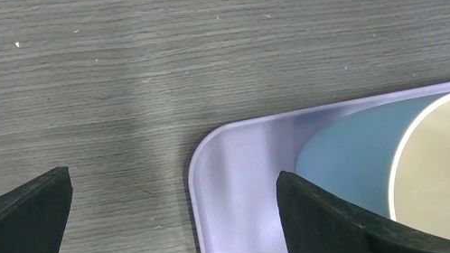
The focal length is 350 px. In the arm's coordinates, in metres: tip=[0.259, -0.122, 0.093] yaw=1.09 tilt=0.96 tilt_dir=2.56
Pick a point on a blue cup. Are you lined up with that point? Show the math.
Blue cup: at (341, 162)
Going straight down, the gripper lands at: (157, 171)
Gap right in the image ≈ 0.084 m
Gap up in the image ≈ 0.007 m
Image right, in the arm's axes = (cos(yaw), sin(yaw)) = (cos(1.09), sin(1.09)) = (0.462, 0.887)
Image up, in the arm's axes = (-sin(yaw), cos(yaw)) = (-0.887, 0.462)
Move = gap right × image right + gap up × image up = 0.084 × (0.462, 0.887) + 0.007 × (-0.887, 0.462) = (0.033, 0.078) m
Target = tip + move = (0.259, -0.122) + (0.033, 0.078) = (0.292, -0.044) m
Distance to move = √(0.033² + 0.078²) = 0.085 m
Lined up (within 0.02 m)? 0.085 ≥ 0.02, so no
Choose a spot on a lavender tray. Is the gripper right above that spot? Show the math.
Lavender tray: at (241, 180)
Going straight down, the gripper lands at: (157, 171)
Gap right in the image ≈ 0.056 m
Gap up in the image ≈ -0.005 m
Image right, in the arm's axes = (cos(yaw), sin(yaw)) = (cos(1.09), sin(1.09)) = (0.462, 0.887)
Image up, in the arm's axes = (-sin(yaw), cos(yaw)) = (-0.887, 0.462)
Move = gap right × image right + gap up × image up = 0.056 × (0.462, 0.887) + (-0.005) × (-0.887, 0.462) = (0.030, 0.047) m
Target = tip + move = (0.259, -0.122) + (0.030, 0.047) = (0.289, -0.075) m
Distance to move = √(0.030² + 0.047²) = 0.056 m
Lined up (within 0.02 m)? 0.056 ≥ 0.02, so no
